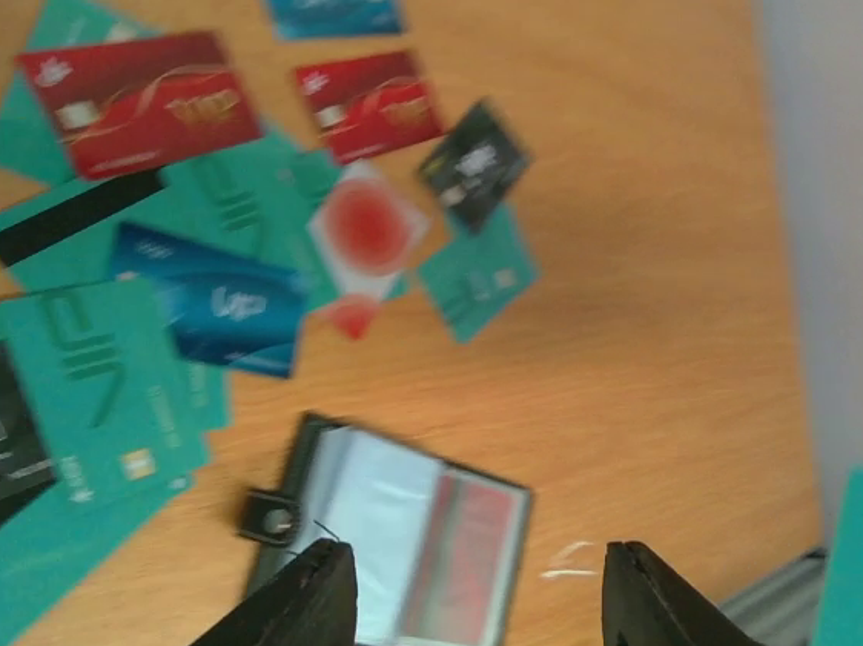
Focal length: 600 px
Question: Would you say the card holder at x=435, y=527 sits to the left of the claw?
a. Yes
b. No
Answer: a

Question: which way from the gripper is the red credit card at x=137, y=105 in the image, left or right?
a. left
b. right
Answer: a

Question: To close up the space between the gripper and the teal credit card at x=86, y=346, which way should the gripper move sideways?
a. right
b. left
Answer: b

Question: Which way, up or down in the image, would the red credit card at x=137, y=105 have to slide to end up at the teal credit card at x=86, y=346?
a. down
b. up
Answer: a

Question: In screen terms, is the red credit card at x=137, y=105 up or down from the card holder at x=435, y=527?
a. down
b. up
Answer: b

